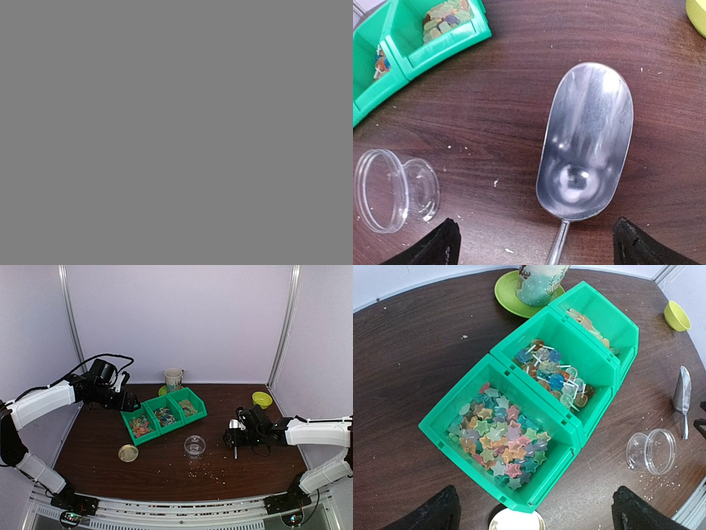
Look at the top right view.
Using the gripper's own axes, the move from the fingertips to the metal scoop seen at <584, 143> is 1.3 inches to the right, 1.3 inches up and 1.7 inches forward.
